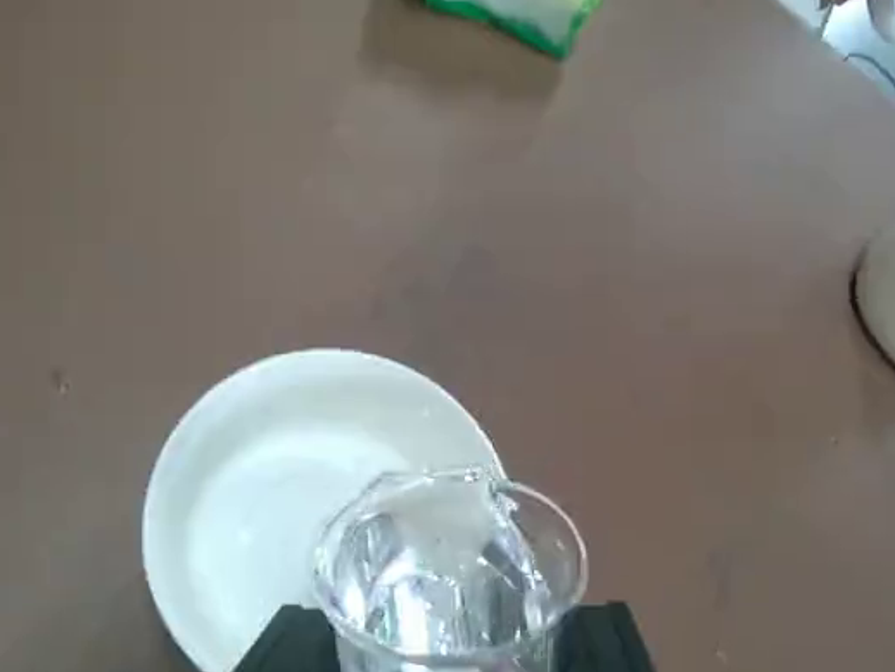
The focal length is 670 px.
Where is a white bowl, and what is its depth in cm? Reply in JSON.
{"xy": [282, 443], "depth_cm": 24.8}
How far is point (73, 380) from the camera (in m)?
0.237
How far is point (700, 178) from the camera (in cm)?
44.7
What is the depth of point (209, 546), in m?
0.231
